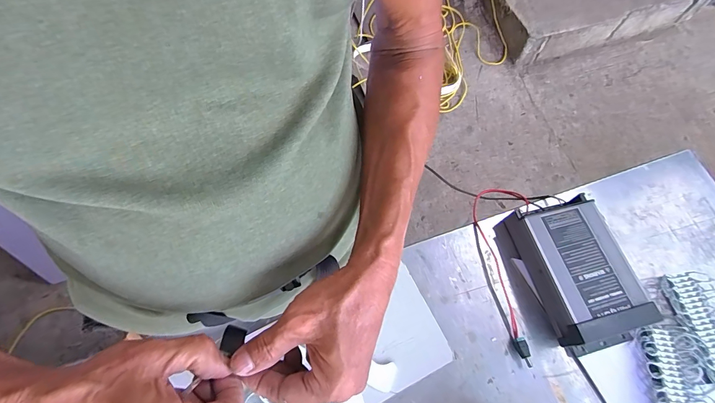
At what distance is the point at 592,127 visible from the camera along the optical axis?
156.3 cm

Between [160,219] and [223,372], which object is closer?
[160,219]

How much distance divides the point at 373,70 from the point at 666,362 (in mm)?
501

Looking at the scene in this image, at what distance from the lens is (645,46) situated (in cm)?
170.1

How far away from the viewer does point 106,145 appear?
0.21 m

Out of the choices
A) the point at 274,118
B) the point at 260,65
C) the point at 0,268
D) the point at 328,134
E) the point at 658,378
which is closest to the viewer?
the point at 260,65

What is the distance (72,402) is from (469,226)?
1.463 ft

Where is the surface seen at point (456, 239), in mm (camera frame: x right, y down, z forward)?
(139, 52, 494)

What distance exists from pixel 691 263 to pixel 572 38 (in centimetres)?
141.2

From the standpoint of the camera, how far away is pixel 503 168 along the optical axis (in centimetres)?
142.1

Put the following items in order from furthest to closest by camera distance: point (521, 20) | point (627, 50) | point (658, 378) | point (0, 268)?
point (627, 50) → point (521, 20) → point (0, 268) → point (658, 378)

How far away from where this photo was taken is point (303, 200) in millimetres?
267

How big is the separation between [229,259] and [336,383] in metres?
0.11

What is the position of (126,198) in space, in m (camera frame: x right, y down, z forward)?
(-0.137, -0.002, 0.209)

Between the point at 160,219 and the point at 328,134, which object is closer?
the point at 160,219

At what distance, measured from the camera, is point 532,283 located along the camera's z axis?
18.57 inches

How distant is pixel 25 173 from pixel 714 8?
285.1 cm

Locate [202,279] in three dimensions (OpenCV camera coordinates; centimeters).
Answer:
(-11.1, 5.6, 25.4)

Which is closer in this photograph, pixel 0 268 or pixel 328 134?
pixel 328 134

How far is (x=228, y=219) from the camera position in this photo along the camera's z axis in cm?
23.5

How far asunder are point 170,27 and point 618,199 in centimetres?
62.4

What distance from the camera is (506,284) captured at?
47.5 centimetres

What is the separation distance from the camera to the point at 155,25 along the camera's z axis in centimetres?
16.3
